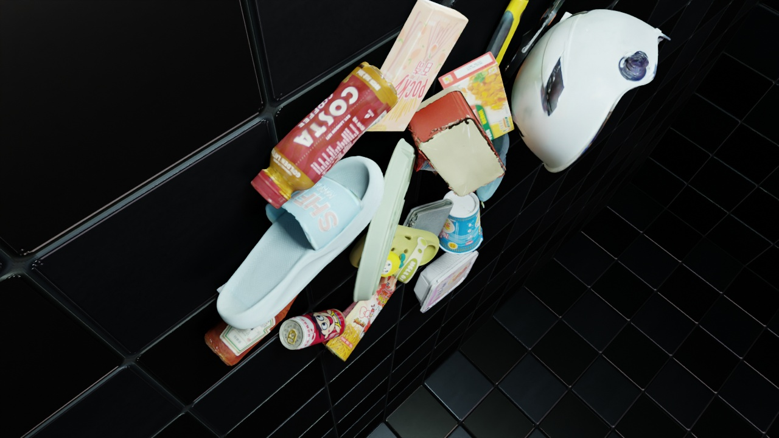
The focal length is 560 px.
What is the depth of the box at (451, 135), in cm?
77.6
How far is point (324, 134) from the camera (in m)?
0.554
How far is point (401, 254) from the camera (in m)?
0.914
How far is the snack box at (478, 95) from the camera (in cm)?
79.1
